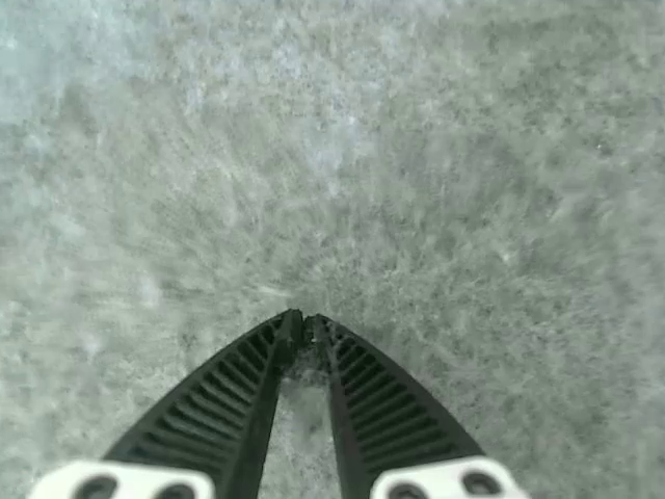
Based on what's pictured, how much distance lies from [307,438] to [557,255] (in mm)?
93

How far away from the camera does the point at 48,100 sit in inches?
5.81

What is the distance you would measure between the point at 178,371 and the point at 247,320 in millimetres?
28

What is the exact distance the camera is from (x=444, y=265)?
0.465 feet

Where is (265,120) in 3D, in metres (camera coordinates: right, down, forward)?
(-0.019, -0.038, 0.144)

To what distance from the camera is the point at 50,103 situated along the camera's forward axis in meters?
0.148

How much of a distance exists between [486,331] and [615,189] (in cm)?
5.5

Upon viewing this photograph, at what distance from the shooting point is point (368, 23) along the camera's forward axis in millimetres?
140

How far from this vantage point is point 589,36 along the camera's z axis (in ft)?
0.443

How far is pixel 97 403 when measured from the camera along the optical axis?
0.150 meters

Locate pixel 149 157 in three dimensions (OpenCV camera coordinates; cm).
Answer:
(-5.5, -2.7, 14.7)

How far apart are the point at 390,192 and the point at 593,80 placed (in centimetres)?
6.6

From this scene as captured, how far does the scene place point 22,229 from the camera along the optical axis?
0.149m

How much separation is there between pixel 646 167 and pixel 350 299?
0.307 ft

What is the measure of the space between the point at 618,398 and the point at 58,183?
7.15 inches

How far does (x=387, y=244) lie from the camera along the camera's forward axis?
5.63 inches

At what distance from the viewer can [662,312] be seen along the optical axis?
13.6 centimetres

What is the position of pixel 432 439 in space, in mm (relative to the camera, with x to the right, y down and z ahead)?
(20, 36, 88)
